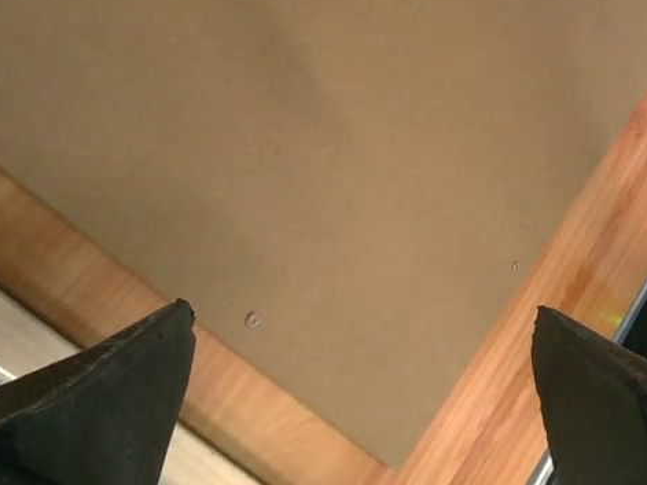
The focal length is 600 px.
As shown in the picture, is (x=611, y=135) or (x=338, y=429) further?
(x=611, y=135)

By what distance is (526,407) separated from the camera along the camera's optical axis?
0.34 meters

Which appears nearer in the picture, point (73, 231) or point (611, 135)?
point (73, 231)

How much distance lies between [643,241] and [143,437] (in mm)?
366

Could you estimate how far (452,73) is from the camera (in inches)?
9.85

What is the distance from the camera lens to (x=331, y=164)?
22.4 centimetres

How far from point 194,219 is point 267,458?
10.2cm

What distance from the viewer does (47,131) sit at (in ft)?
0.55

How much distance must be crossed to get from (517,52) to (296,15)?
0.12m

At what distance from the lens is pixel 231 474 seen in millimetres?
203

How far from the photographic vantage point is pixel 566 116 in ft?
1.00

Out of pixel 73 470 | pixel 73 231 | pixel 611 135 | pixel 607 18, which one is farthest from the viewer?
pixel 611 135

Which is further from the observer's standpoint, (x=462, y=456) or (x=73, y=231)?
(x=462, y=456)

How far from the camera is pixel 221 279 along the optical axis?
0.681 ft

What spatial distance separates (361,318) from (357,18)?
0.12 metres

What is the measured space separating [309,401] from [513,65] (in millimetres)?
177

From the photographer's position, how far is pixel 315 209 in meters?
0.22

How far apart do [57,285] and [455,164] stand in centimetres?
16.8

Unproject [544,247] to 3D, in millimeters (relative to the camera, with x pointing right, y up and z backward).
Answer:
(121, -3, -316)

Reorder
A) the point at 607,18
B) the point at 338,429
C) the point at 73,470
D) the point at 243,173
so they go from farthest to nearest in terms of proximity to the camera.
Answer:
the point at 607,18, the point at 338,429, the point at 243,173, the point at 73,470

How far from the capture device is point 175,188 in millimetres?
191

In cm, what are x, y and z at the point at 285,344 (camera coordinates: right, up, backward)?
(-1.4, -3.9, -22.8)

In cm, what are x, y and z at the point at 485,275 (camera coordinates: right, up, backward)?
(8.1, -1.6, -29.1)
